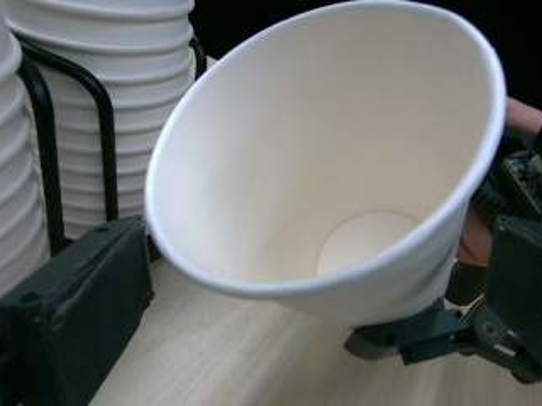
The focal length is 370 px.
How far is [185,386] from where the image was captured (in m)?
0.19

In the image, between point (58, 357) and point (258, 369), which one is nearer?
point (58, 357)

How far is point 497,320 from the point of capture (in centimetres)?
12.5

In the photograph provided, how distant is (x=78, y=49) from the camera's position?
155 millimetres

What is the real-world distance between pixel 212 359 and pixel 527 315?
16.9 centimetres

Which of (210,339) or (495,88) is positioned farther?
(210,339)

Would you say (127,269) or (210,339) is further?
(210,339)

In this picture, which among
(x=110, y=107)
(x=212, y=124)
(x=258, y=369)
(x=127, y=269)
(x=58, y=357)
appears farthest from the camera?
(x=258, y=369)

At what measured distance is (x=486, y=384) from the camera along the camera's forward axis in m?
0.23

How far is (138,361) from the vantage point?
0.640 feet

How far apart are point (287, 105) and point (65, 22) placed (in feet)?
0.33

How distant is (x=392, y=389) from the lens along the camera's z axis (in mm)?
214

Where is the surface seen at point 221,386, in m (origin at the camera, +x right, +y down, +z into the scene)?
(-0.026, 0.097, 0.195)

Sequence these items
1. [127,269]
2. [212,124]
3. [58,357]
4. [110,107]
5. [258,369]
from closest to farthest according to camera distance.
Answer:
[58,357] → [127,269] → [212,124] → [110,107] → [258,369]

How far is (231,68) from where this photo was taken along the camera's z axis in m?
0.11

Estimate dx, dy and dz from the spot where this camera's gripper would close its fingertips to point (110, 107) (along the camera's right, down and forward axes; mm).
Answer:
(-86, -50, 53)

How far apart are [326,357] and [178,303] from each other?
0.10 meters

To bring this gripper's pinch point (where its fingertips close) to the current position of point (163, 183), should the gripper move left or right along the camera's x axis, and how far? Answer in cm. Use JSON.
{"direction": "left", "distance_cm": 4.3}

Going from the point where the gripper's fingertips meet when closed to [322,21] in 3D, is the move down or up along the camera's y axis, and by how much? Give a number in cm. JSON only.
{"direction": "up", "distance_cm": 5.9}

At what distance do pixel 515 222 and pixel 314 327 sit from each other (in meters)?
0.18

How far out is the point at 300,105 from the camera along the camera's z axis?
4.68 inches

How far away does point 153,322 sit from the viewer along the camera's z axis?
0.700 feet

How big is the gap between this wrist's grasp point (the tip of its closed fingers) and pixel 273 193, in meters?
0.02

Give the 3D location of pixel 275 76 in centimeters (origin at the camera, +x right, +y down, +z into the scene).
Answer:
(0.1, -3.9, 11.2)

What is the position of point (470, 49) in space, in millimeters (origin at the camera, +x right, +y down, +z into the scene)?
(44, -34, 79)

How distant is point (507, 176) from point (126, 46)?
0.571 feet
